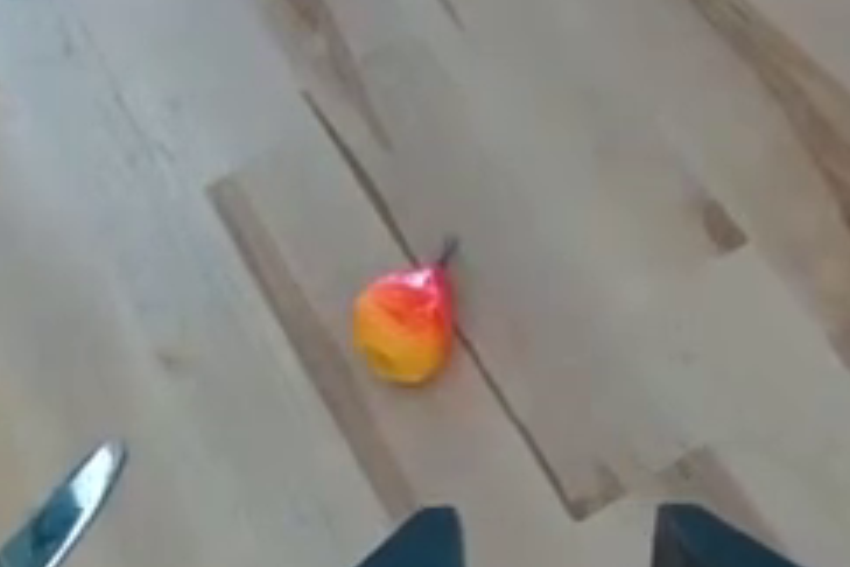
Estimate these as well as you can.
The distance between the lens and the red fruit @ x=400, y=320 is 32 cm.
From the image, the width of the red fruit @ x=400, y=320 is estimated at 3 cm.
